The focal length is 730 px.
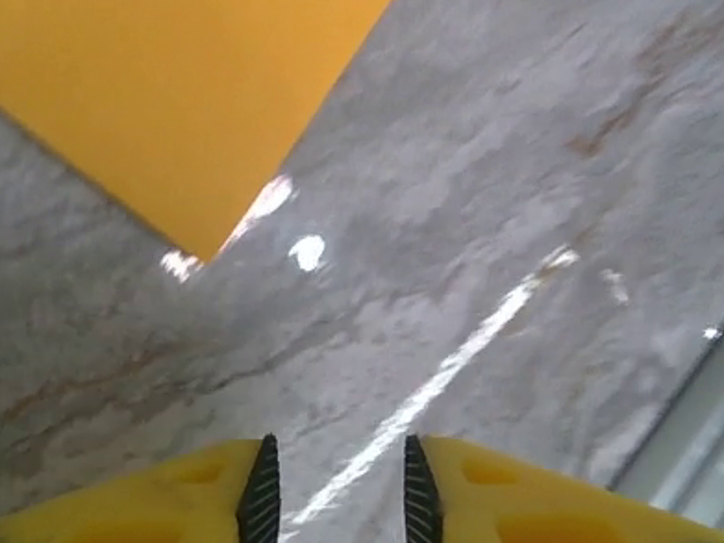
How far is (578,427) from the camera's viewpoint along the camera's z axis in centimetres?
16.9

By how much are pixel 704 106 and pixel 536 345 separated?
7.7 centimetres

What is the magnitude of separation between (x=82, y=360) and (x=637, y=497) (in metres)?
0.16

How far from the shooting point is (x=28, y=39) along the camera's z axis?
0.08 metres

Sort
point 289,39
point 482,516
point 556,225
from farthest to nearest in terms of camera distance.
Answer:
point 556,225 > point 289,39 > point 482,516

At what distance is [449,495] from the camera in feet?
0.24

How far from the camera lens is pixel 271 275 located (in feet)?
0.35

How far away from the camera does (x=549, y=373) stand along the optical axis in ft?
0.51

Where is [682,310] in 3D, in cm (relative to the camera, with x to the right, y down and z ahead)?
(8.2, 1.0, 19.0)

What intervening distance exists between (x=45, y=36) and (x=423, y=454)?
2.49 inches

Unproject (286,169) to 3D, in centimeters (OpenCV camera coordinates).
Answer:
(-1.1, -1.5, 10.3)

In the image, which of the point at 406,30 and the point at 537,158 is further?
the point at 537,158

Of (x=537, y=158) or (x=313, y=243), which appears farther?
(x=537, y=158)

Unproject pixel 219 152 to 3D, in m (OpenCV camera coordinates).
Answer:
(-0.019, -0.016, 0.095)

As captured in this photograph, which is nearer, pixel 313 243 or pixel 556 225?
pixel 313 243

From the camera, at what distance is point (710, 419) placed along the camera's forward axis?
215 mm

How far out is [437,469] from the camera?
0.08 metres

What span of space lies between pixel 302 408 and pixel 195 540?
0.159 ft

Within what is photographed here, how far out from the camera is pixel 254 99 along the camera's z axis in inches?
3.81

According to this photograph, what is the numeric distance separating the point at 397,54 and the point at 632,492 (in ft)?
0.45

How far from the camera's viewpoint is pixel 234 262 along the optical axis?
10.1 centimetres

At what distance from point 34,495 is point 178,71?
55 mm

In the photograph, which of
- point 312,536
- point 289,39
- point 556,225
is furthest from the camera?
point 556,225
